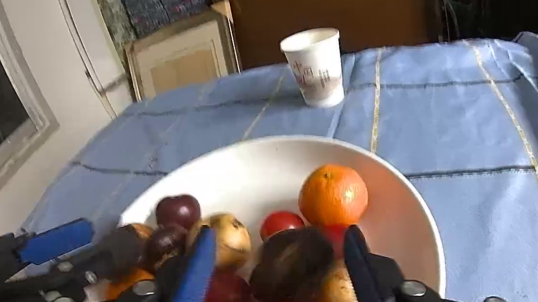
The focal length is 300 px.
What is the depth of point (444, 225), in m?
0.184
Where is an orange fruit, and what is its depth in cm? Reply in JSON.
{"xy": [333, 194], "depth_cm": 18.4}
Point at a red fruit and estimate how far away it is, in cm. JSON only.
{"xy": [227, 298], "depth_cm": 15.7}
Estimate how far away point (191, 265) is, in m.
0.092
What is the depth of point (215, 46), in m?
1.209
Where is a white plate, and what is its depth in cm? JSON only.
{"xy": [251, 179], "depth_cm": 26.6}
